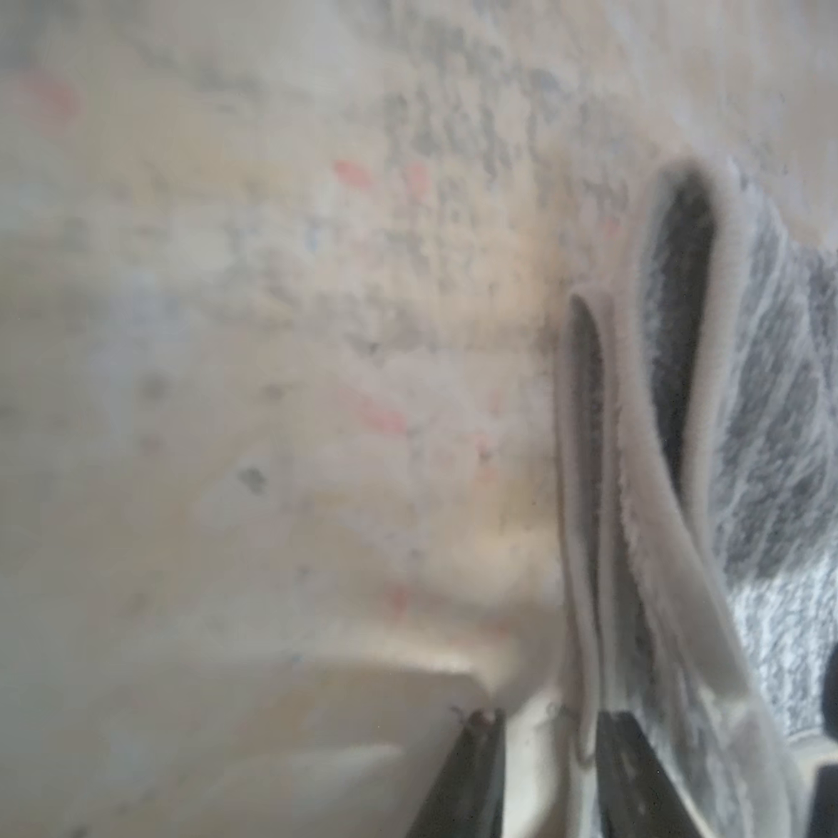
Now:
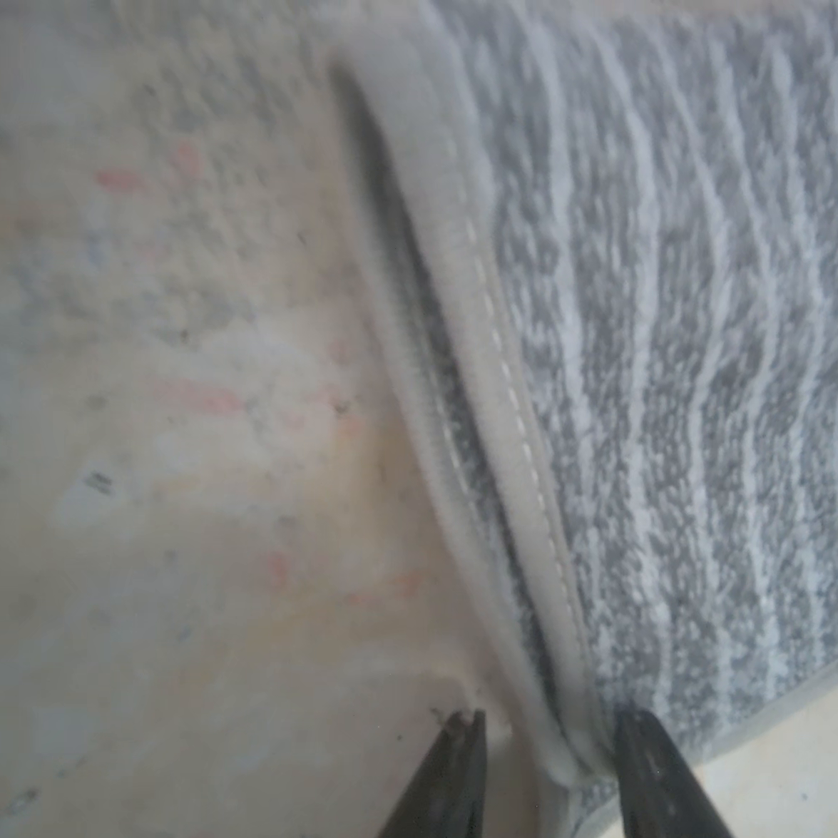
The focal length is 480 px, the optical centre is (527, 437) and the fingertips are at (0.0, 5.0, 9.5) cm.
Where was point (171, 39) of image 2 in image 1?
[432, 64]
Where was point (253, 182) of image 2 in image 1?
[466, 223]
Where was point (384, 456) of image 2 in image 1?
[506, 509]
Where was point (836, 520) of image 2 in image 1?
[808, 616]
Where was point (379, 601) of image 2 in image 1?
[471, 646]
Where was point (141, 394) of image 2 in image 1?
[319, 395]
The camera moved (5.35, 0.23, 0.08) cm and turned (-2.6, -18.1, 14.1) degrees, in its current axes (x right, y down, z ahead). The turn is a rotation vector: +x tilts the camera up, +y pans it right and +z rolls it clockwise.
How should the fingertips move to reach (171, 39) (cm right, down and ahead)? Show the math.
In image 1: (432, 64)
Lens distortion: small
With the camera's turn undone = (432, 64) rotated by (2.6, 18.1, -14.1) degrees = (493, 61)
Parallax in x = 493 - 171 = 322 px
Pixels from centre = 493 - 527 = -34 px
Depth = (focal length * move right - pixels from centre * move ahead) / parallax = (480 * 5.35 - (-34) * 0.08) / 322 = (2568 - (-2.72)) / 322 = 2570.72 / 322 = 8.0 cm
Right of the camera: about -5.9 cm
Down from the camera: about -6.2 cm
Offset = (right, down, depth) - fingertips = (-5.9, -6.2, 8.0) - (0.0, 5.0, 9.5) = (-5.9, -11.2, -1.5) cm
Between the fingers? no
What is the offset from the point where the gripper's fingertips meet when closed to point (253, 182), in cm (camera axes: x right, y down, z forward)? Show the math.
In image 1: (466, 223)
Lens distortion: small
With the camera's turn undone = (466, 223) rotated by (2.6, 18.1, -14.1) degrees = (563, 201)
Parallax in x = 563 - 253 = 310 px
Pixels from centre = 563 - 527 = 36 px
Depth = (focal length * move right - pixels from centre * move ahead) / parallax = (480 * 5.35 - 36 * 0.08) / 310 = (2568 - 2.88) / 310 = 2565.12 / 310 = 8.3 cm
Right of the camera: about -4.8 cm
Down from the camera: about -4.1 cm
Offset = (right, down, depth) - fingertips = (-4.8, -4.1, 8.3) - (0.0, 5.0, 9.5) = (-4.8, -9.1, -1.2) cm
Between the fingers? no
